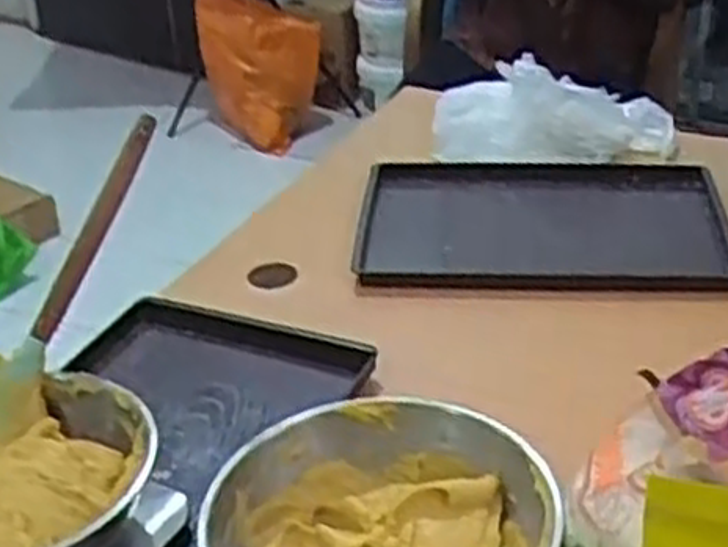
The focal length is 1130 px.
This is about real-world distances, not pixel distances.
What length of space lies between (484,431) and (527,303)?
29.5cm

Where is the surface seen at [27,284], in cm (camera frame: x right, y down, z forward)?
(-73.4, 2.4, 250.2)

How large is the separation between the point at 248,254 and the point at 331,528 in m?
0.44

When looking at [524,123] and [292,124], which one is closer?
[524,123]

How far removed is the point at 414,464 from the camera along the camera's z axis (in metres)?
0.79

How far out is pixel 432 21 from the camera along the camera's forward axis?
2.37 meters

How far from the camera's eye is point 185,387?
1.02m

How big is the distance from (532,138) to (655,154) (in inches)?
5.51

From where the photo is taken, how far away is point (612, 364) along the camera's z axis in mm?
1013

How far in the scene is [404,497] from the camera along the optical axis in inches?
30.63

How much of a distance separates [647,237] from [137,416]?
631 mm

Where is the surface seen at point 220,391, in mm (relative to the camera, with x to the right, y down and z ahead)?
(-120, 98, 950)

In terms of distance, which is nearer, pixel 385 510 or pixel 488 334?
pixel 385 510

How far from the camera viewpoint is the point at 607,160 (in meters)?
1.26

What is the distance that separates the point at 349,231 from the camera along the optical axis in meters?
1.18

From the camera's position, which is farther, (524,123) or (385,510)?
(524,123)

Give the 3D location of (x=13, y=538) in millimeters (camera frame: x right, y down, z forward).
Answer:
(-218, 165, 710)

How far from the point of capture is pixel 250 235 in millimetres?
1149

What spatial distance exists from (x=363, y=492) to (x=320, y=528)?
5.6 centimetres

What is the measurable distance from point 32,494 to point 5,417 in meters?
0.10

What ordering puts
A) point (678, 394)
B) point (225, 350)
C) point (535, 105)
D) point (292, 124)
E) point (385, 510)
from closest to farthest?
point (678, 394), point (385, 510), point (225, 350), point (535, 105), point (292, 124)

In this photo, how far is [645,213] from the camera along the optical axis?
1.20 m

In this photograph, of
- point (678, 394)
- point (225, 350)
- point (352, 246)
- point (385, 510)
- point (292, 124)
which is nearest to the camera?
point (678, 394)
